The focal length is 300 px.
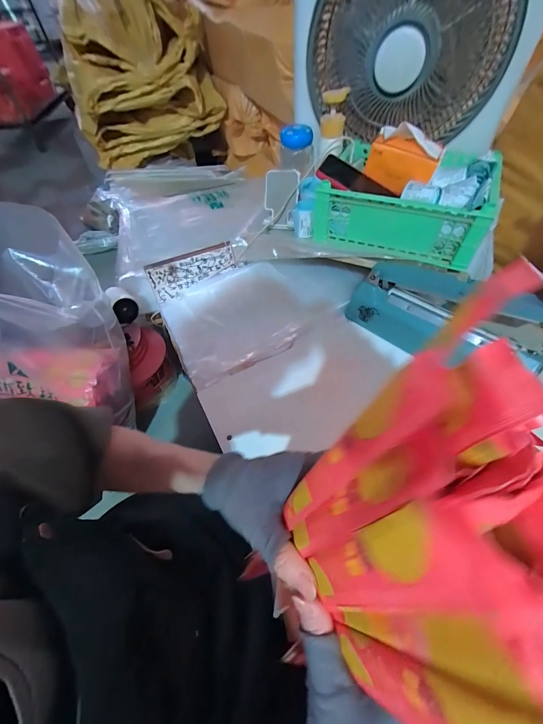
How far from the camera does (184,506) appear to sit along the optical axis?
0.443 m

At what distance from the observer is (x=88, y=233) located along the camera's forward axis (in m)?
1.535

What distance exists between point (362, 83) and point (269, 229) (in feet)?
1.079

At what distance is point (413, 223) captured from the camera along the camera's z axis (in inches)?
19.79

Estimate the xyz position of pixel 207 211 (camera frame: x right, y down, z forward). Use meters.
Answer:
(-0.207, -0.486, 0.958)

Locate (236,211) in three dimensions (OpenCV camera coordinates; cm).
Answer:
(-11.8, -51.1, 100.3)

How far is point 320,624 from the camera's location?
0.175 m

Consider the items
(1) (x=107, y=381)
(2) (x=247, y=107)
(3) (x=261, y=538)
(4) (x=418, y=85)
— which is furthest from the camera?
(2) (x=247, y=107)

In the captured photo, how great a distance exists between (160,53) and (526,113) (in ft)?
4.011

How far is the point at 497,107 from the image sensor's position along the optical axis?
0.534 m

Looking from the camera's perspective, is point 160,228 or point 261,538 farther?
point 160,228

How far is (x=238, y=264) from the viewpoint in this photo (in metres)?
0.662

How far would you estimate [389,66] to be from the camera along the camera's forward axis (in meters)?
0.525

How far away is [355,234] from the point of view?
56.3 centimetres

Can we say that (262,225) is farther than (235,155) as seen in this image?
No

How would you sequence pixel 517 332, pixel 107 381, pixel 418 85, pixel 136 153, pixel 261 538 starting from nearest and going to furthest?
pixel 261 538 → pixel 517 332 → pixel 418 85 → pixel 107 381 → pixel 136 153

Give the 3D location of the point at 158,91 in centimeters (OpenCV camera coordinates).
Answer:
(-45.0, -107.7, 117.6)

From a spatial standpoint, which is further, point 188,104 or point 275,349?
point 188,104

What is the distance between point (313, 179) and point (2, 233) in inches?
25.90

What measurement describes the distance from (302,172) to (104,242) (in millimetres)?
1276

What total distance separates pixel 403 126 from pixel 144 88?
115.1cm

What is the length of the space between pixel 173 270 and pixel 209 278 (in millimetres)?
84

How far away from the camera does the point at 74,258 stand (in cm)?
65.0
